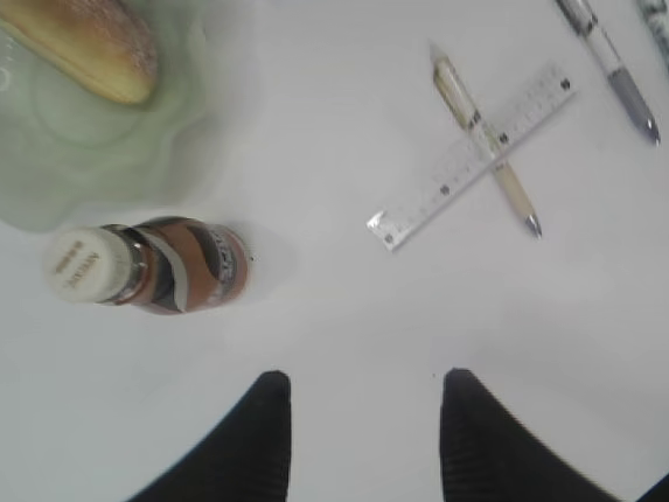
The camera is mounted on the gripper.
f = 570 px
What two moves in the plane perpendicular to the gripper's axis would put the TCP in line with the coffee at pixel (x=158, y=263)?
left: 9.8 centimeters, then down: 2.7 centimeters
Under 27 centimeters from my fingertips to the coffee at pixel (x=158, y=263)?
yep
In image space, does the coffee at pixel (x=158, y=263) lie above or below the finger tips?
above
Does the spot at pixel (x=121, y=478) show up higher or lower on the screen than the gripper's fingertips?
lower
